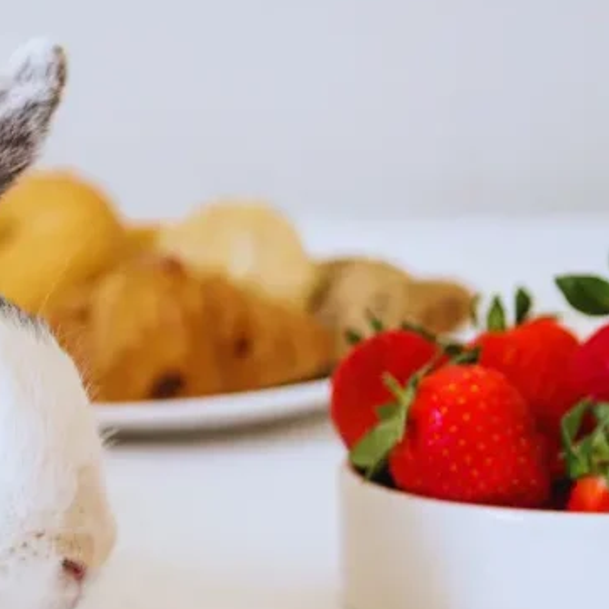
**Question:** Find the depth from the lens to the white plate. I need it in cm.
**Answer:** Approximately 77.4 centimetres

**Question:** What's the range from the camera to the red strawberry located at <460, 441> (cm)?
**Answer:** Approximately 57.3 centimetres

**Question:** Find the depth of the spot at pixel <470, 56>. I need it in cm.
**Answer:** Approximately 101.4 centimetres

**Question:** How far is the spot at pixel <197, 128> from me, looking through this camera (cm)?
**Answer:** Approximately 102.6 centimetres

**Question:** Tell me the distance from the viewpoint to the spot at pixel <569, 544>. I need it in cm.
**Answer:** Approximately 56.4 centimetres

